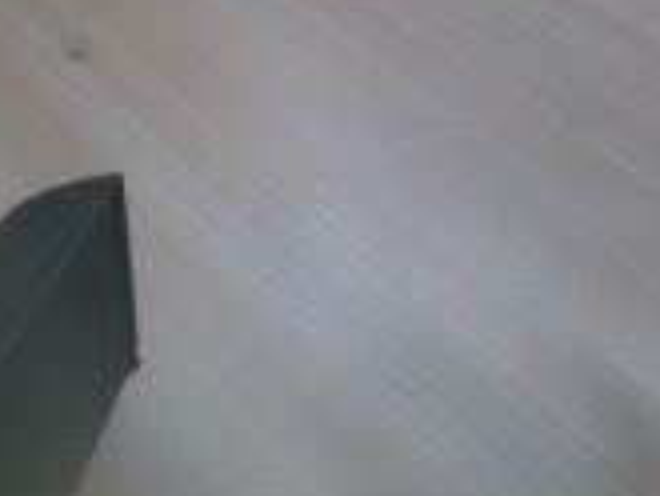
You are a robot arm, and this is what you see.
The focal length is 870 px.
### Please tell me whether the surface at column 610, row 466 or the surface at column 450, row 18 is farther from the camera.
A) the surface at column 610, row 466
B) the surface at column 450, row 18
B)

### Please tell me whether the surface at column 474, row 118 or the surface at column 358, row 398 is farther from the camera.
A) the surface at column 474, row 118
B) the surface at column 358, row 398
A)

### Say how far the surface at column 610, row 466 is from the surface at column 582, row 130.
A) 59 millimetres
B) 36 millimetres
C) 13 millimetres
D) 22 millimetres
A)

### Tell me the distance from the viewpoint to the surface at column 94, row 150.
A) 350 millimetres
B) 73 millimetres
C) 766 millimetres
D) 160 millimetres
D)

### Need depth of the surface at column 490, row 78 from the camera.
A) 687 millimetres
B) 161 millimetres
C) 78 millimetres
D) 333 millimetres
B)

